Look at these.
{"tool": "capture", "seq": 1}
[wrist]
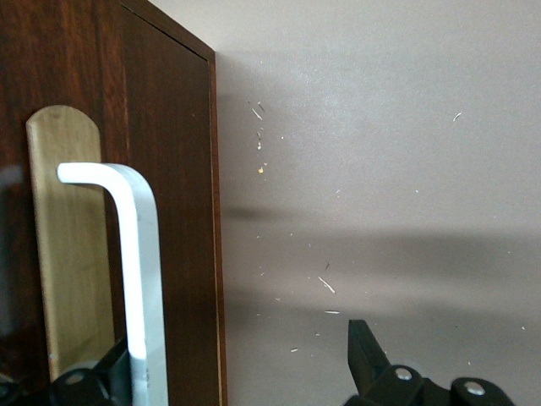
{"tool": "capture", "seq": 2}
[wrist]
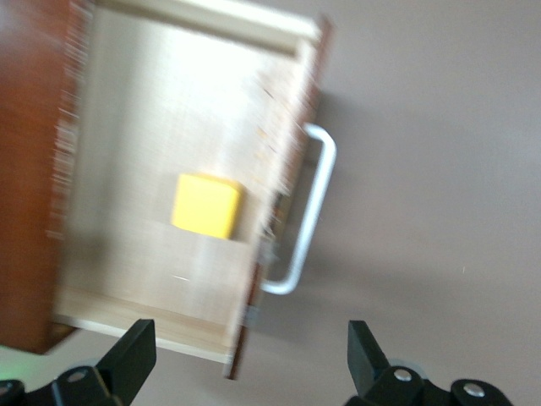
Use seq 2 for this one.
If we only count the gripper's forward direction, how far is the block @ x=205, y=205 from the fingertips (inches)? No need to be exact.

6 inches

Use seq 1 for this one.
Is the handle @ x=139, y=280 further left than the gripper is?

Yes

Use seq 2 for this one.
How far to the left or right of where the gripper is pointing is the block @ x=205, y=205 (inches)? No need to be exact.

2 inches to the left

